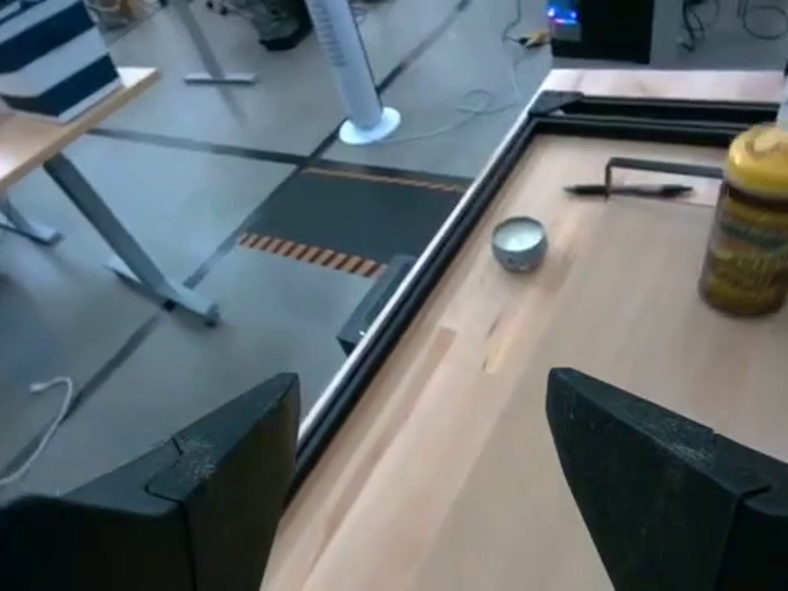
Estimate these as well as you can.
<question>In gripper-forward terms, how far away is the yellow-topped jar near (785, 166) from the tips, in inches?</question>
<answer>Around 6.7 in.</answer>
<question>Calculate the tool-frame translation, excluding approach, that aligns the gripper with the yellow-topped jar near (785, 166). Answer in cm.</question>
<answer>19.0 cm to the right; 2.9 cm up.</answer>
